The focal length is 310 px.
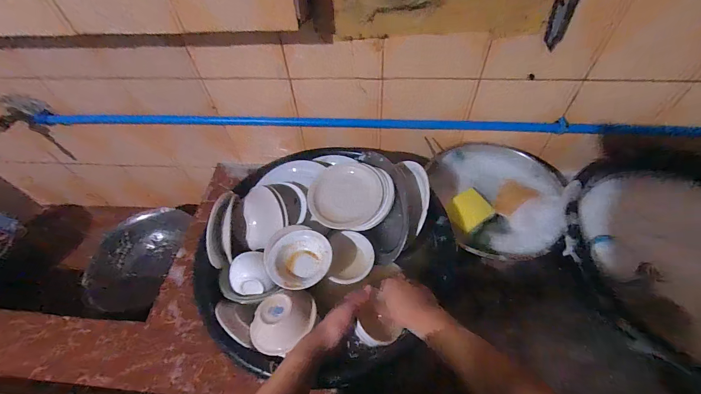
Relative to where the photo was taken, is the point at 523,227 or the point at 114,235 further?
the point at 114,235

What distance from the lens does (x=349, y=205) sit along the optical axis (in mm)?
588

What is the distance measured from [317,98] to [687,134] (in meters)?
0.79

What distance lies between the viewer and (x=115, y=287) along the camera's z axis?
3.105 ft

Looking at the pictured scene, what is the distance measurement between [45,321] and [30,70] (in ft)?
1.97

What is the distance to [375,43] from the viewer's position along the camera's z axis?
0.61 meters

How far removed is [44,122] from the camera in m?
0.83

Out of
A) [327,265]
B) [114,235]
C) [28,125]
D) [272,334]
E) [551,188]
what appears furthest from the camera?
[114,235]

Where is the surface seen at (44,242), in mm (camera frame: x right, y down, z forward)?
(-1065, 157, 1092)

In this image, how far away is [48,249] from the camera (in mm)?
1112

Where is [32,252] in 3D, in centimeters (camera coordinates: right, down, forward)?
(-108.1, 18.9, 106.7)

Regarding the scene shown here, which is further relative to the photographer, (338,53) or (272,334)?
(338,53)

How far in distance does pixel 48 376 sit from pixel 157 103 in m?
0.81

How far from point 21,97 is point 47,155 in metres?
0.22

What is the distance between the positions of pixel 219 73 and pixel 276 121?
0.16 metres

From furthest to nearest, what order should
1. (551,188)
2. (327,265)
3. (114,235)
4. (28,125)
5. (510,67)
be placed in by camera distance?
(114,235), (28,125), (551,188), (510,67), (327,265)

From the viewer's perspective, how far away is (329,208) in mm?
590

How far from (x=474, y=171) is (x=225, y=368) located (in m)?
0.68

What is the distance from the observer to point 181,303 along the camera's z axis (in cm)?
66.7

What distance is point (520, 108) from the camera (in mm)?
692

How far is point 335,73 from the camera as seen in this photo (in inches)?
26.00

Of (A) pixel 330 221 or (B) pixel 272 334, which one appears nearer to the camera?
(B) pixel 272 334

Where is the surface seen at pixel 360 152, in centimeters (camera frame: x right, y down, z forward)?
(2.3, -10.1, 70.7)
